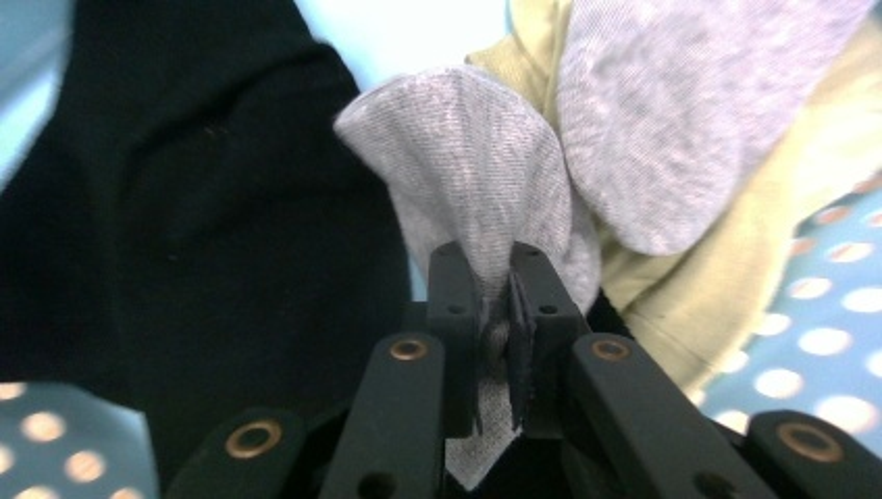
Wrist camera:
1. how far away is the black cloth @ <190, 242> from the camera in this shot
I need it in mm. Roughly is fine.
approximately 124 mm
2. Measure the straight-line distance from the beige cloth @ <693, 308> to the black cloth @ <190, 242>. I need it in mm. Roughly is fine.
approximately 143 mm
